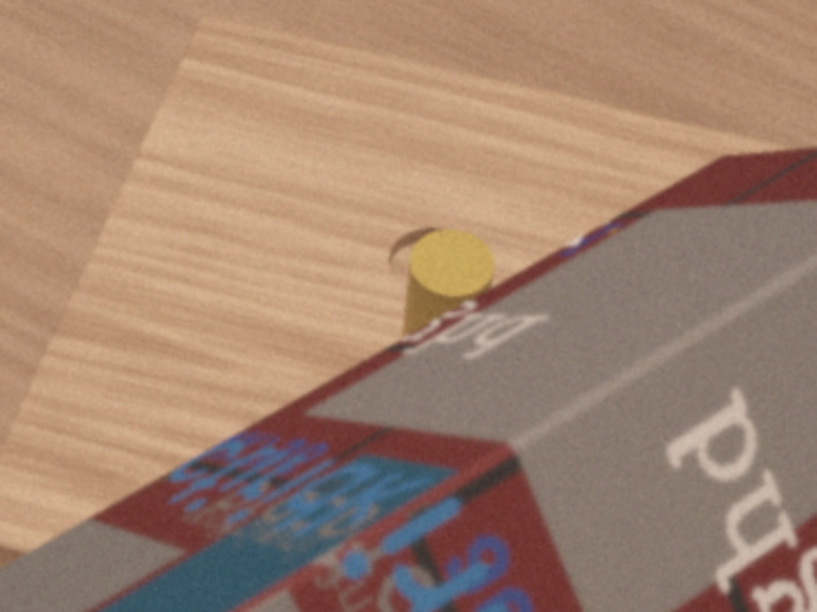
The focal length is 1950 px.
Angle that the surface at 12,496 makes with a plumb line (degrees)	90
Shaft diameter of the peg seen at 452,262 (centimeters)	1.2
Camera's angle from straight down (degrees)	39
